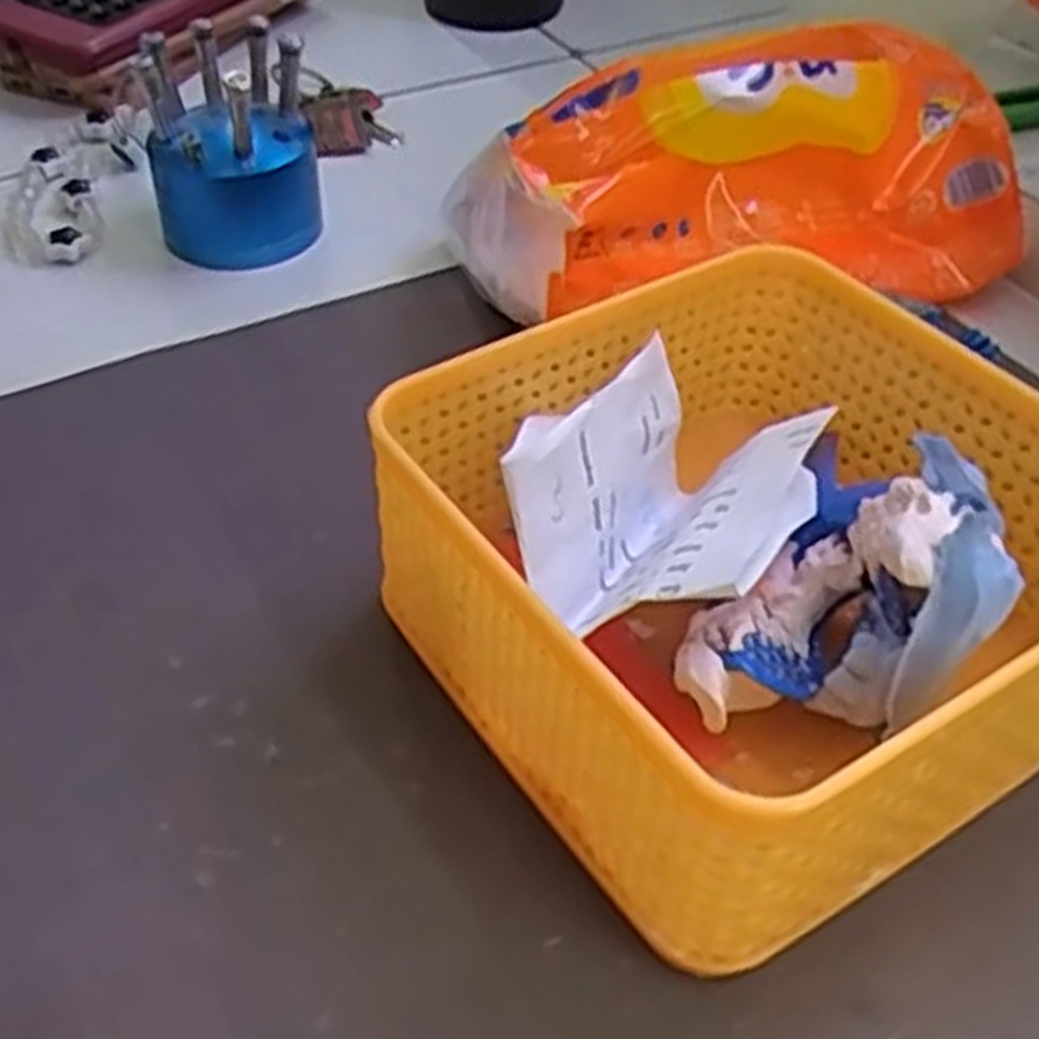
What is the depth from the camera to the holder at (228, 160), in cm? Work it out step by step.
Edge pixels: (205, 21), (238, 270)
Real span across the view: about 8.9 cm
Span in pixels = sqrt((238 - 205)^2 + (270 - 21)^2) = 251 px
Focal length: about 1180 px
Distance from the camera = focal length * real span / span in pixels = 1180 * 8.9 / 251 = 41.8 cm
